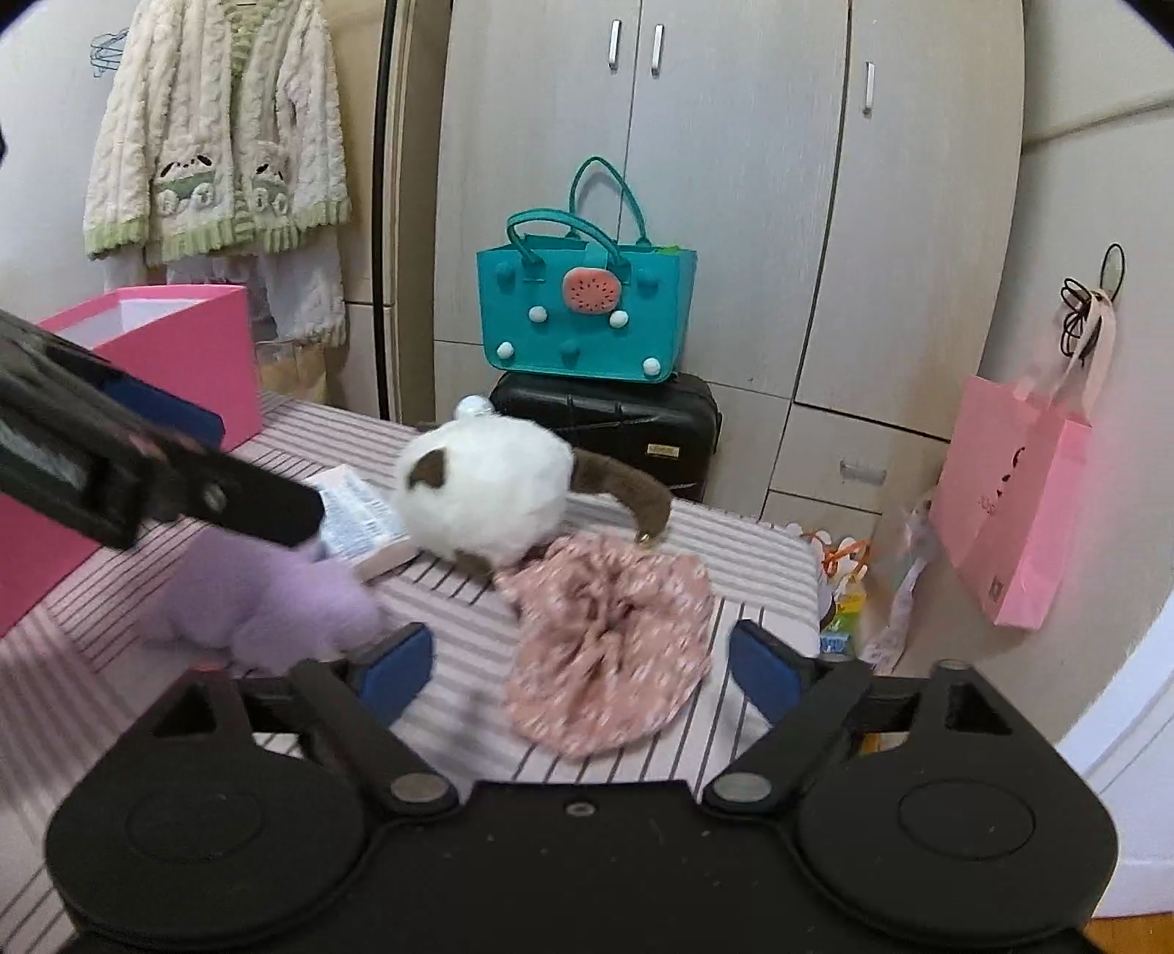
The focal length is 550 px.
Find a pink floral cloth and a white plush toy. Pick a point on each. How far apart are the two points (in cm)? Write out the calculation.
Pink floral cloth: pixel (613, 654), depth ~ 18.1 cm
White plush toy: pixel (483, 485), depth ~ 22.1 cm
Difference across the image ~ 7.8 cm
Depth difference = 22.1 - 18.1 = 4.0 cm
Distance = sqrt(difference across the image**2 + depth difference**2) = sqrt(7.8**2 + 4.0**2) = 8.8 cm
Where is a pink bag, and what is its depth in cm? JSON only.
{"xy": [1004, 508], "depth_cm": 54.3}
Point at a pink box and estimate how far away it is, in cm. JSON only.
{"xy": [185, 339], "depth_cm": 26.1}
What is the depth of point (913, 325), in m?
0.795
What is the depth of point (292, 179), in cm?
85.6
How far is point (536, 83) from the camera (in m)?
0.740
